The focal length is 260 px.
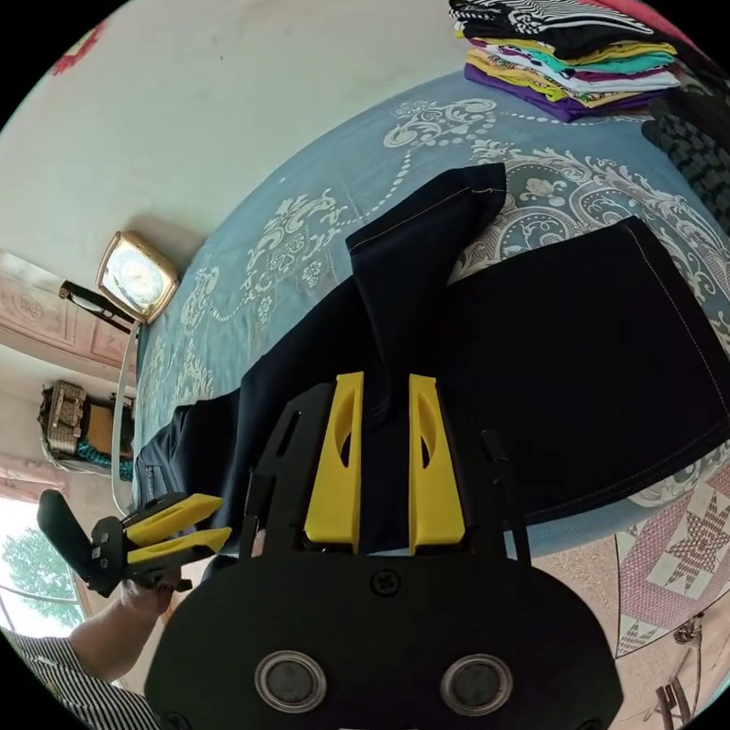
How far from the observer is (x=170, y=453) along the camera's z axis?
18.03 inches

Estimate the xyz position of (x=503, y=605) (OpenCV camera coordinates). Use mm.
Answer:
(28, 49, 33)

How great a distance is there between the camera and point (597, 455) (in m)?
0.128

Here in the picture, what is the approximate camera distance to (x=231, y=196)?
2.381 ft

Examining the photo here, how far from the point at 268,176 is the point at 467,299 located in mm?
835

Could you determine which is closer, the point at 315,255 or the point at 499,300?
the point at 499,300

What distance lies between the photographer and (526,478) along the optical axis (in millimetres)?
155

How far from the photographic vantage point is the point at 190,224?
76.4 cm

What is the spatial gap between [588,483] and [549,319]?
0.134 m

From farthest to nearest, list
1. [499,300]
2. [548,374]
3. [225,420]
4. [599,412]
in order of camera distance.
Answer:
[225,420], [499,300], [548,374], [599,412]

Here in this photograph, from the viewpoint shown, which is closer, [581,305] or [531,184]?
[581,305]

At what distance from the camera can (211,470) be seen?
36.3 centimetres

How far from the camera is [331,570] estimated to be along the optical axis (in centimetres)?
4.4

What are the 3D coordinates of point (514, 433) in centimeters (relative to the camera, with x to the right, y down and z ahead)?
(11.4, 5.2, 17.2)

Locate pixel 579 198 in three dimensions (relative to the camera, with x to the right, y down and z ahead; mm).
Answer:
(233, -194, 190)

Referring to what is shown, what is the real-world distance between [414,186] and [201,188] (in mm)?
782

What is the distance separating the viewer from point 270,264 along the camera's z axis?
472 mm

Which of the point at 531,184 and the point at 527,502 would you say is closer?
the point at 527,502

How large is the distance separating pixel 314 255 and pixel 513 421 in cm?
37.1

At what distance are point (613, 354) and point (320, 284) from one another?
0.355 meters

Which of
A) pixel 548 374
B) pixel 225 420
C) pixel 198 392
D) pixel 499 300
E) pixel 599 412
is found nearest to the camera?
pixel 599 412

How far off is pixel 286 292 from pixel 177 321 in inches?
24.17

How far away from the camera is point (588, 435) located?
0.137 meters
